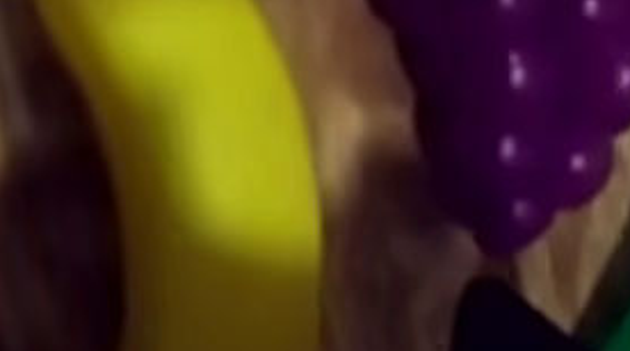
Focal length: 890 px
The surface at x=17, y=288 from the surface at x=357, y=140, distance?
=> 2.5 inches
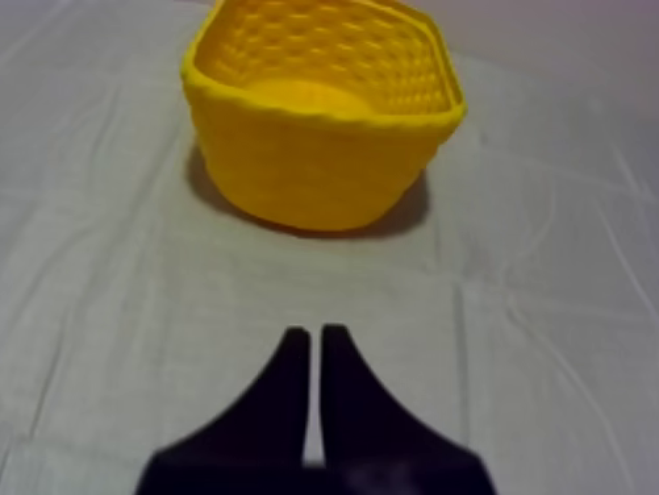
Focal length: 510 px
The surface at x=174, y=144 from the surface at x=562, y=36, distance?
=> 18.7 inches
